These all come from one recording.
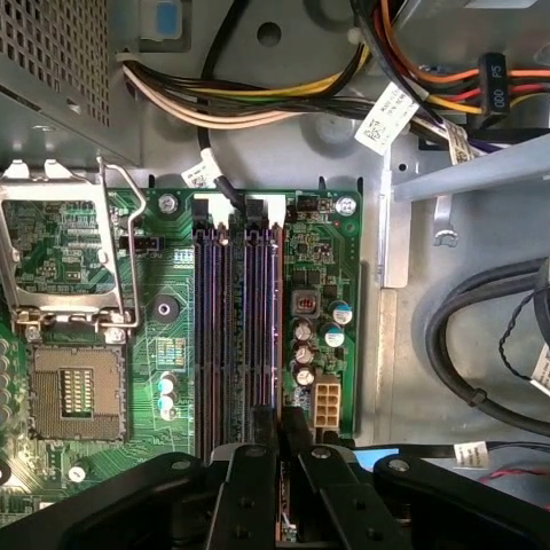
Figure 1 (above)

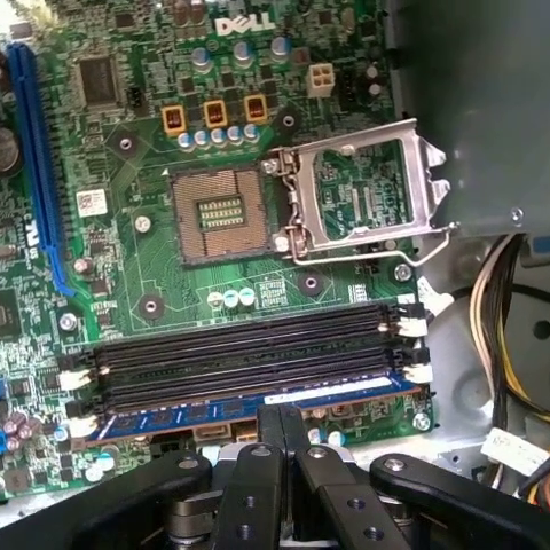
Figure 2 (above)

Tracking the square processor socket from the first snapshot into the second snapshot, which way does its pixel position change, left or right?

Right.

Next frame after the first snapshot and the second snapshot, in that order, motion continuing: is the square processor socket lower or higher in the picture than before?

Higher.

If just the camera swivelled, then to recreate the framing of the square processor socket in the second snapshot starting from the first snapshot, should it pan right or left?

Left.

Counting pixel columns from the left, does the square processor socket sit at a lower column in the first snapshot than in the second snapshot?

Yes.

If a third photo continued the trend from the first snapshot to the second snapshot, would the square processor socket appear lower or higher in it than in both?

Higher.

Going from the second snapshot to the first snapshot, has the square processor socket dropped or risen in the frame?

Dropped.

